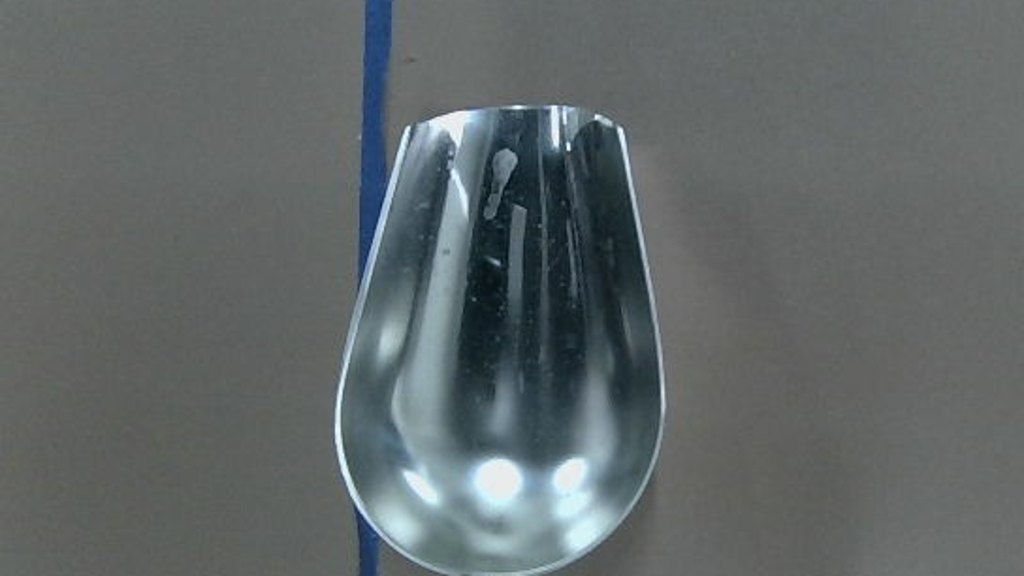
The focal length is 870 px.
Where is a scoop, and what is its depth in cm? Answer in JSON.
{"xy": [499, 411], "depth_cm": 27.2}
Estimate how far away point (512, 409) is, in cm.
27.2
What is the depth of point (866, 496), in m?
0.28
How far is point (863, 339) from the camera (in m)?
0.28
